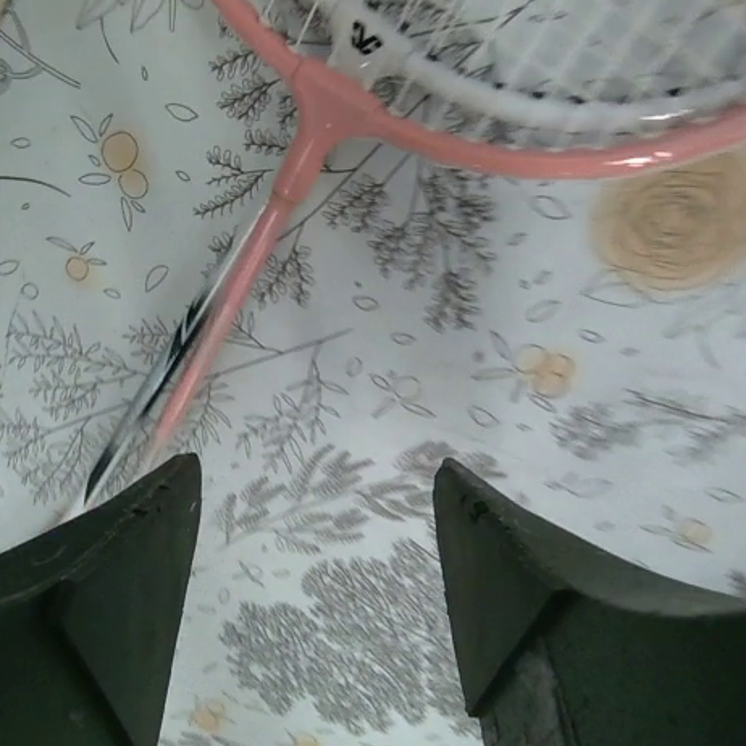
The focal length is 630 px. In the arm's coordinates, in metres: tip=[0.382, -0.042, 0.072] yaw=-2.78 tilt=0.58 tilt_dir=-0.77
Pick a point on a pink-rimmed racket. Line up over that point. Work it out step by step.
Pink-rimmed racket: pixel (540, 86)
Going straight down, the gripper lands at: (362, 395)
Gap right in the image ≈ 0.044 m
Gap up in the image ≈ 0.087 m
Image right, in the arm's axes = (cos(yaw), sin(yaw)) = (cos(-2.78), sin(-2.78)) = (-0.935, -0.354)
Image up, in the arm's axes = (-sin(yaw), cos(yaw)) = (0.354, -0.935)
Move = gap right × image right + gap up × image up = 0.044 × (-0.935, -0.354) + 0.087 × (0.354, -0.935) = (-0.010, -0.097) m
Goal = tip + move = (0.382, -0.042) + (-0.010, -0.097) = (0.372, -0.139) m
Length of the move = √((-0.010)² + (-0.097)²) = 0.098 m
Lined up before the move (within 0.02 m)? 0.098 ≥ 0.02, so no
